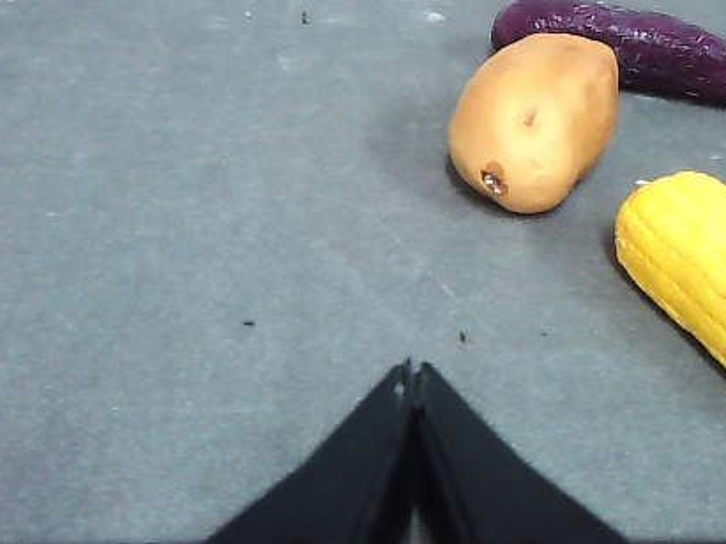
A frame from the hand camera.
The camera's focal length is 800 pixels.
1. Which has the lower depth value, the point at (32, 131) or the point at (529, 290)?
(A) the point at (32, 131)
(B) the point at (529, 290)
B
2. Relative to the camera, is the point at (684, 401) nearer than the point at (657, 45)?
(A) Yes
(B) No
A
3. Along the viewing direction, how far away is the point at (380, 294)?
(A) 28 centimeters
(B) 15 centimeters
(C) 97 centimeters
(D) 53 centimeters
A
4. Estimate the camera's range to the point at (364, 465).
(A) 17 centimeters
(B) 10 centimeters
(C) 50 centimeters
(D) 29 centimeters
B
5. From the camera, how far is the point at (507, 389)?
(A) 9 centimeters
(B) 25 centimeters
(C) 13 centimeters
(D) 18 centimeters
B
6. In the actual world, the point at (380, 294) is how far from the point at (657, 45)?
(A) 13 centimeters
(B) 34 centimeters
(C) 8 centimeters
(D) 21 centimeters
D
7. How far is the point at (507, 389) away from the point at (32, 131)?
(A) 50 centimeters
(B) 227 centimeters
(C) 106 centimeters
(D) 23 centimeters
D
